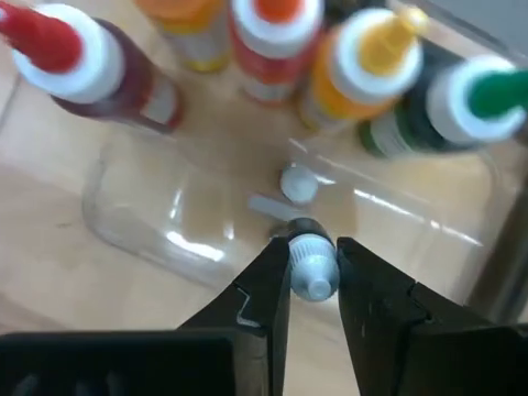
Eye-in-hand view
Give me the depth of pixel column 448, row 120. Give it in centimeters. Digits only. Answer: 11.7
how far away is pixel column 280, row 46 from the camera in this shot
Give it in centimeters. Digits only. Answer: 11.4
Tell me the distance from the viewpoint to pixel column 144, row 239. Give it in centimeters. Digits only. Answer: 21.5
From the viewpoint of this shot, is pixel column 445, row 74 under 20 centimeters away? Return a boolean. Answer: true
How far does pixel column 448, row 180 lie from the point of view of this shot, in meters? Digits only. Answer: 0.213
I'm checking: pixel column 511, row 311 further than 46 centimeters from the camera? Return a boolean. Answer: false
